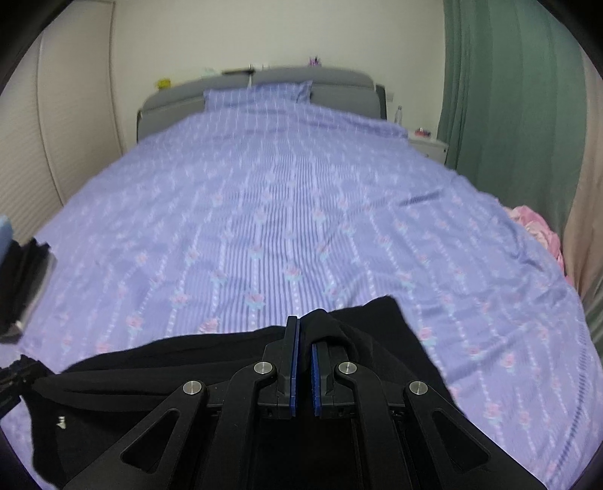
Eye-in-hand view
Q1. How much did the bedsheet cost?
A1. The photo doesn't show what the bedsheet cost, so I can't tell.

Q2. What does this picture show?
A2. A black gripper is over a bed with a patterned lavender sheet, with a piece of dark clothing lying at the near end and a curtain off to the right.

Q3. How long would a straight line from the point at (150, 372) to the grey headboard at (282, 76) be, in inches?
A3. 67.5 inches

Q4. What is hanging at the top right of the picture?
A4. It is a green curtain with a beige part beside it.

